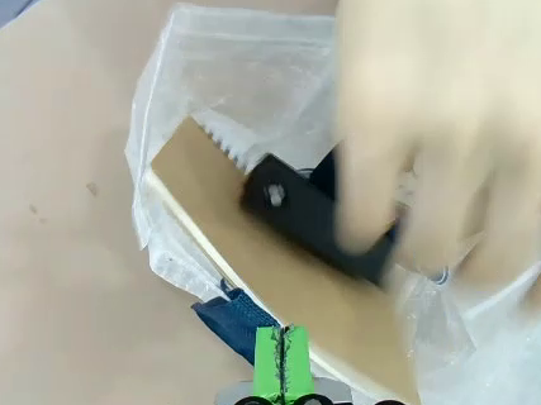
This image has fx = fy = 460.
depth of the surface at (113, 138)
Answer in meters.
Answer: 0.399 m
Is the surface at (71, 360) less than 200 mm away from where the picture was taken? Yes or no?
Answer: No
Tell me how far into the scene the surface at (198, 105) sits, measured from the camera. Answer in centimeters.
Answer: 41.6 cm
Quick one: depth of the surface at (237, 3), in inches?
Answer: 16.9 in
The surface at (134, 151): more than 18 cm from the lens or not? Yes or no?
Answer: Yes
